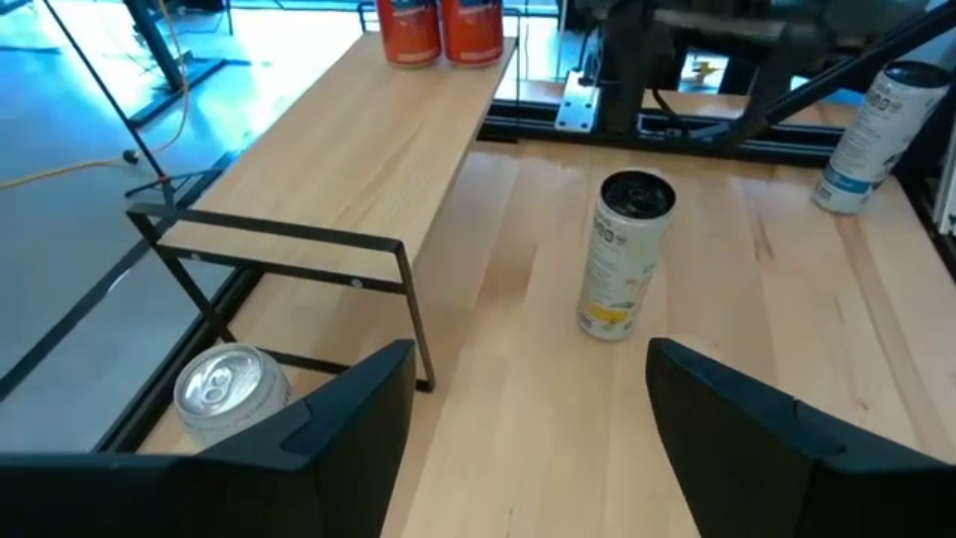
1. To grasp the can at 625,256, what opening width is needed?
Around 5.5cm across.
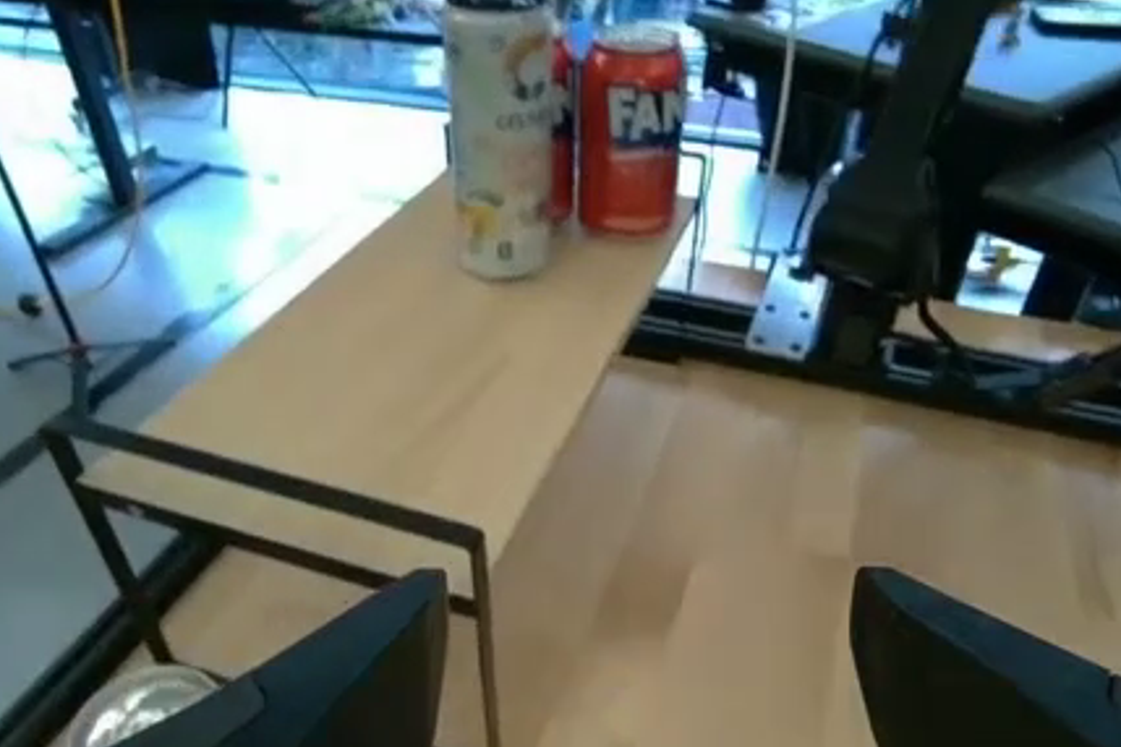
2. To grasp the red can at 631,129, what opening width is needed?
Around 6.3cm across.
